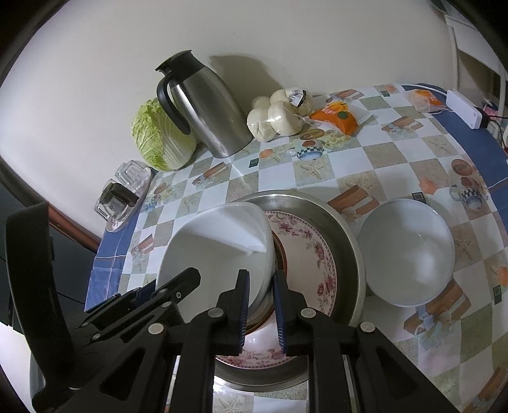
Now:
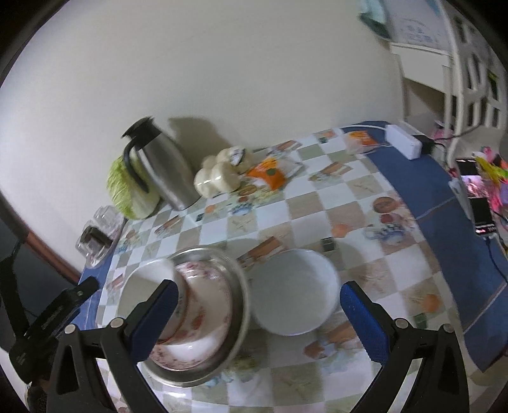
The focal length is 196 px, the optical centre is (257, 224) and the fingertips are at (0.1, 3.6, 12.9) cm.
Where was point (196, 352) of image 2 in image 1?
[275, 338]
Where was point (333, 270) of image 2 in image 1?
[446, 225]
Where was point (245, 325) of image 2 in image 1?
[360, 295]
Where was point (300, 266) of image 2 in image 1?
[410, 218]
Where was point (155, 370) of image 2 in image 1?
[218, 369]
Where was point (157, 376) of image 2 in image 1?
[220, 378]
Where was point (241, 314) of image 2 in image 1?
[352, 281]
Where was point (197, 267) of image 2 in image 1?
[271, 219]
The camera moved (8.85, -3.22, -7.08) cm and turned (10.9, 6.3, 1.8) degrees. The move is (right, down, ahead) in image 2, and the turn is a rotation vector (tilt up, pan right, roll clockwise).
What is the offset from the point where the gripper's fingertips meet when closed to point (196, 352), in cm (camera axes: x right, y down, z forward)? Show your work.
In image 1: (275, 338)
Lens distortion: too large to triangulate
Depth ≈ 22.2 cm
Right of the camera ≈ -8.5 cm
Down from the camera ≈ 18.1 cm
From the fingertips = (right, down, depth) - fingertips = (-8.5, 18.1, 22.2) - (0.1, 3.6, 12.9) = (-8.6, 14.5, 9.3) cm
Between the fingers? no
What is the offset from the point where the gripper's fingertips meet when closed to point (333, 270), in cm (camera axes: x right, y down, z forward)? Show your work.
In image 1: (446, 225)
Lens distortion: too large to triangulate
Depth ≈ 22.0 cm
Right of the camera ≈ 9.2 cm
Down from the camera ≈ 5.6 cm
From the fingertips = (right, down, depth) - fingertips = (9.2, 5.6, 22.0) - (0.1, 3.6, 12.9) = (9.1, 2.0, 9.1) cm
Between the fingers? no
